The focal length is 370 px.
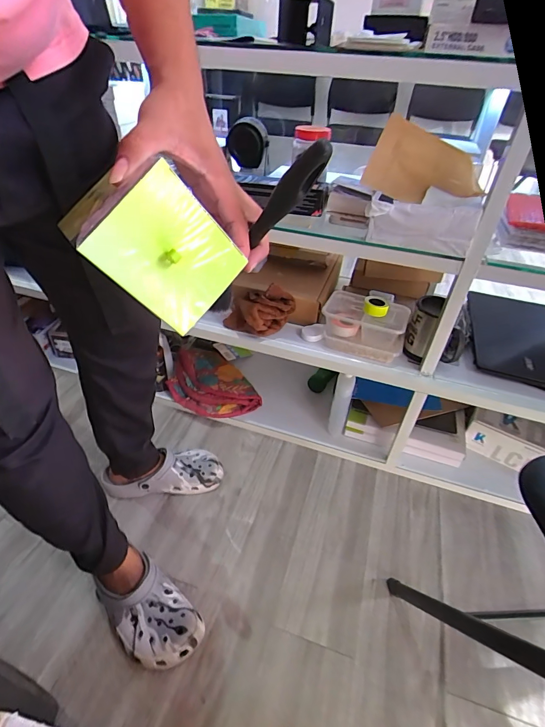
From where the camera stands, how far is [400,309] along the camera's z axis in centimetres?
74.2

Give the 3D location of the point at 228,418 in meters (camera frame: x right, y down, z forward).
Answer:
(-0.123, 0.153, 1.023)

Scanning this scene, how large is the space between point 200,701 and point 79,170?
768 mm

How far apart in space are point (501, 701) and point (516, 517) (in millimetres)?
351

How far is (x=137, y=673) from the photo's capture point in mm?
601

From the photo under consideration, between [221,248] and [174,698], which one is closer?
[221,248]

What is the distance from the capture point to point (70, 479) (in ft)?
1.802

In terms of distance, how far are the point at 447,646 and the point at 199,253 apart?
772 millimetres

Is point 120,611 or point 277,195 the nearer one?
point 277,195

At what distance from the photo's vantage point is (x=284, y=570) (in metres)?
0.740

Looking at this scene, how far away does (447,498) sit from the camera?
0.876 m

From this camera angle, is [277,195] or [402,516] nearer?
[277,195]

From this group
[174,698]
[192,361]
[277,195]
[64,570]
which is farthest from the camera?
[192,361]

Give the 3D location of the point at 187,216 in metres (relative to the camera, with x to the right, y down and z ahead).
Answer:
(-0.063, -0.109, 0.273)

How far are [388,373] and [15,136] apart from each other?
697mm

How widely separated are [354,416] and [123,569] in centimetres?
61.7

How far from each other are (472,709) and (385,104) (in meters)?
2.348

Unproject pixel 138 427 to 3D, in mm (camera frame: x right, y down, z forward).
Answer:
(-263, 126, 720)

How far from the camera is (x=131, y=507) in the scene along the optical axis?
838 millimetres

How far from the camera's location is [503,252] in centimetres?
50.2

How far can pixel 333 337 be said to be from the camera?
795 millimetres

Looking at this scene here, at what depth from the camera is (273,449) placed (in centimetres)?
98.0

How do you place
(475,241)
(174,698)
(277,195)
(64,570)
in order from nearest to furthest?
(277,195) < (475,241) < (174,698) < (64,570)
